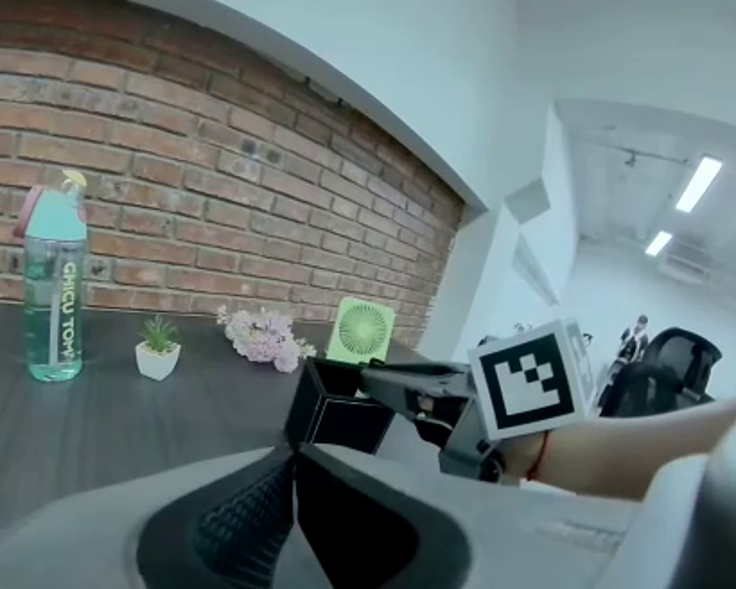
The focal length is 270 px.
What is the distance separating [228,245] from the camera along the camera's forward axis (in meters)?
0.61

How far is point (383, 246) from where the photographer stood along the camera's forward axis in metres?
1.05

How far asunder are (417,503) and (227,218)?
681 millimetres

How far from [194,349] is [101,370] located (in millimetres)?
185

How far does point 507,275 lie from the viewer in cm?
160.7

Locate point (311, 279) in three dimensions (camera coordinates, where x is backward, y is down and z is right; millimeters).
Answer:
(-840, -50, -176)

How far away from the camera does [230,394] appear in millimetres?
359

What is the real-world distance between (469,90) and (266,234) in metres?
1.00

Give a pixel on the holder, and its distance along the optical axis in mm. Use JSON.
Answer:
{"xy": [343, 410], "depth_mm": 255}

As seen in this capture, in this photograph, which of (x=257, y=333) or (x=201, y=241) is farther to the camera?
(x=201, y=241)

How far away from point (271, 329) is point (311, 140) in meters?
0.55

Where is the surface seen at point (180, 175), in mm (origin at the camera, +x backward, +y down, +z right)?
(-481, -277, -399)

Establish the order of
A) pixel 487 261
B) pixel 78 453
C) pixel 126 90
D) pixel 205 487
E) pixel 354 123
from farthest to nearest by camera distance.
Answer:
1. pixel 487 261
2. pixel 354 123
3. pixel 126 90
4. pixel 78 453
5. pixel 205 487

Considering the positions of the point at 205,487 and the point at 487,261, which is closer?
the point at 205,487

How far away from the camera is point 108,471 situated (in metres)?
0.15

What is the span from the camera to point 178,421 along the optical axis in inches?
10.23

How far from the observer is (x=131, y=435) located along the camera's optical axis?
0.20 m

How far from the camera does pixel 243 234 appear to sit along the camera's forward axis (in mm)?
635
